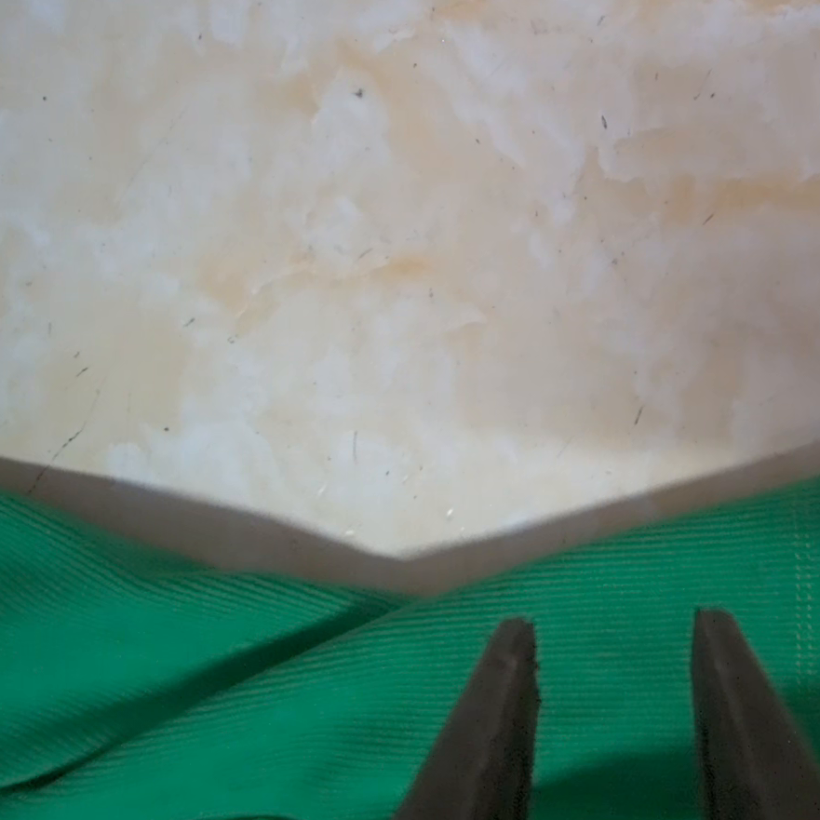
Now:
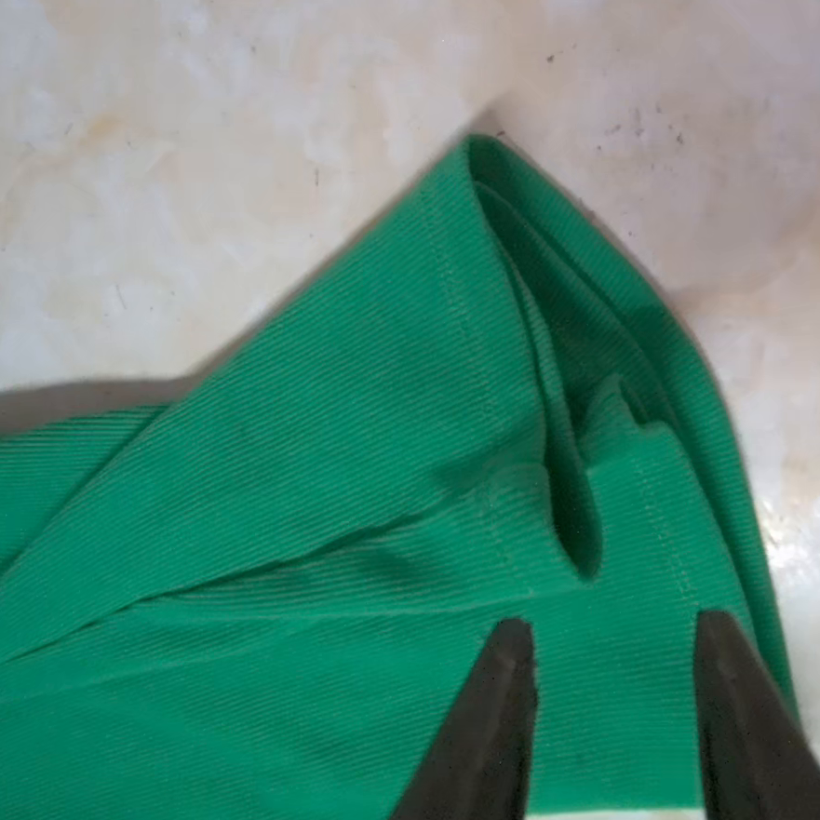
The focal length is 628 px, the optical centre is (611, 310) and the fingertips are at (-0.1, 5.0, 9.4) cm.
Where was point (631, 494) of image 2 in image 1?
out of view
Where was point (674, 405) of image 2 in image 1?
out of view
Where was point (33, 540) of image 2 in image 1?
[175, 713]
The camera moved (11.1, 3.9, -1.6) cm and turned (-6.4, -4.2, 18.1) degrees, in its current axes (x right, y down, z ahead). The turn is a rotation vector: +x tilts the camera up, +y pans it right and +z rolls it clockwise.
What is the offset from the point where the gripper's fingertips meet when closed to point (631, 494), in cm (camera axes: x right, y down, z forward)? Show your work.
In image 1: out of view, so can't triangulate
Depth by eye ≈ 16.7 cm
Right of the camera ≈ 0.5 cm
Down from the camera ≈ 4.6 cm
Offset = (right, down, depth) - fingertips = (0.5, 4.6, 16.7) - (-0.1, 5.0, 9.4) = (0.6, -0.4, 7.3) cm
Between the fingers? no
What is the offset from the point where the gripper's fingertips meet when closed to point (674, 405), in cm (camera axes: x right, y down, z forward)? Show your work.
In image 1: out of view, so can't triangulate
Depth by eye ≈ 16.8 cm
Right of the camera = (x - centre x) * depth / focal length = (674 - 611) * 16.8 / 628 = 1.7 cm
Down from the camera = (y - centre y) * depth / focal length = (405 - 310) * 16.8 / 628 = 2.5 cm
Offset = (right, down, depth) - fingertips = (1.7, 2.5, 16.8) - (-0.1, 5.0, 9.4) = (1.8, -2.5, 7.4) cm
Between the fingers? no
